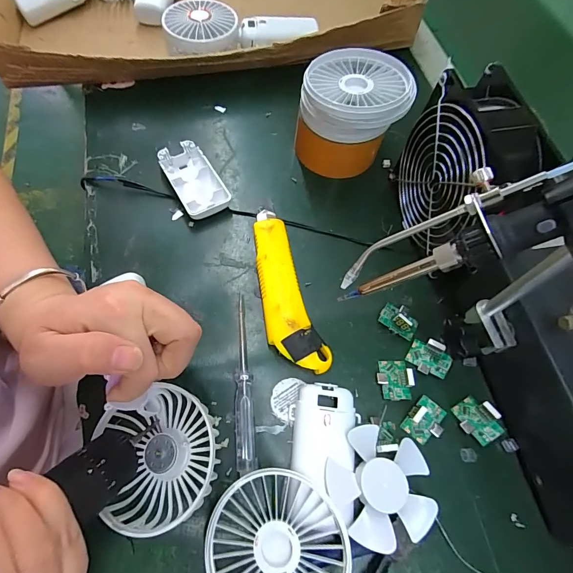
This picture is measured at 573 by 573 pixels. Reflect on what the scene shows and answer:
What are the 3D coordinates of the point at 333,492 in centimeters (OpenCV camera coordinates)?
(2.8, 13.3, 23.7)

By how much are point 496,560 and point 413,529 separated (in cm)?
5.7

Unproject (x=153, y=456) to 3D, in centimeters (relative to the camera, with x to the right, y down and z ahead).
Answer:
(-9.3, 11.7, 23.7)

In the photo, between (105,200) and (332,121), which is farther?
(105,200)

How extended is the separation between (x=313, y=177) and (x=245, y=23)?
0.216 metres

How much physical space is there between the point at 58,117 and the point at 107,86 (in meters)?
1.262

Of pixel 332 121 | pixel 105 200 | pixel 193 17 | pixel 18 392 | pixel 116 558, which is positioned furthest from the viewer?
pixel 193 17

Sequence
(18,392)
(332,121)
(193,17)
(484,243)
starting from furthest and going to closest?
(193,17), (332,121), (18,392), (484,243)

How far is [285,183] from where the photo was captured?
1.206 feet

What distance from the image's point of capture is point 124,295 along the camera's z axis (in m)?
0.201

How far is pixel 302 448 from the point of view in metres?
0.254

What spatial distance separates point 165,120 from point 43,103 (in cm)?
147.9

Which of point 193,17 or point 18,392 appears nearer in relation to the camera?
point 18,392

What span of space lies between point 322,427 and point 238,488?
0.071 metres

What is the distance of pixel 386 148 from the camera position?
387 millimetres

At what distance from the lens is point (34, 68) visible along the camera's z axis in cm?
36.7

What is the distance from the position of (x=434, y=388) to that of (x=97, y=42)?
0.573m

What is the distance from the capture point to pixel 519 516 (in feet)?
0.854

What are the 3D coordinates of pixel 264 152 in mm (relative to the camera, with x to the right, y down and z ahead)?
(-27, -148, 388)

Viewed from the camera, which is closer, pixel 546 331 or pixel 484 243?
pixel 484 243

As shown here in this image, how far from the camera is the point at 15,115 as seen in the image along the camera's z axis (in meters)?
1.375

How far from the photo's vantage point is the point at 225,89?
0.426 metres

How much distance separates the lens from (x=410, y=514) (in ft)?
0.787
